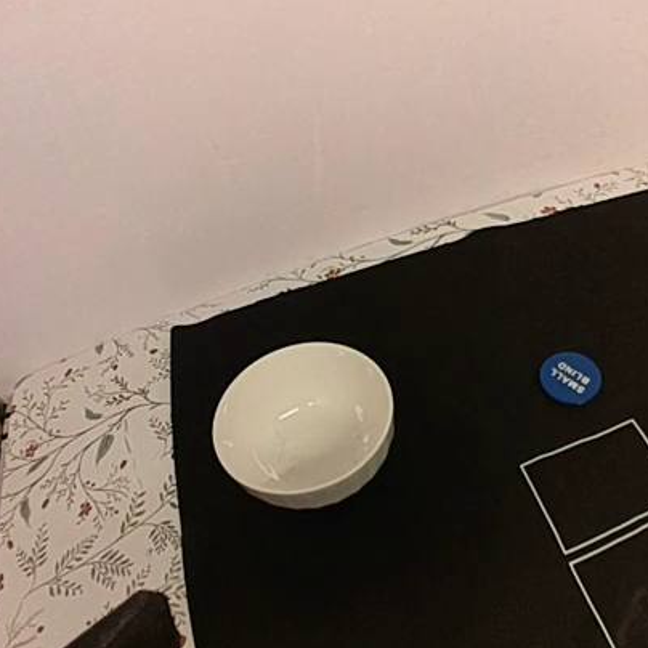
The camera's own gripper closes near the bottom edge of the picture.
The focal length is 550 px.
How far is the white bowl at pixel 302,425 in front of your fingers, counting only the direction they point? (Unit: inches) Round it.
10 inches
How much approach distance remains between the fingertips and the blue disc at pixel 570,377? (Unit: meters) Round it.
0.30 meters
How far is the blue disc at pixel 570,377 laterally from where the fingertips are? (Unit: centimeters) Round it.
right: 13 centimeters
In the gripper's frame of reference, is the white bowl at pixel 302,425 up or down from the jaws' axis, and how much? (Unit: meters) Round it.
down: 0.13 meters
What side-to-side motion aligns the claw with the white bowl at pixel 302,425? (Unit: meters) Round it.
left: 0.07 meters
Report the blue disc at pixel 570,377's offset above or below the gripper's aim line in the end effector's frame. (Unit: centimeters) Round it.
down: 11 centimeters
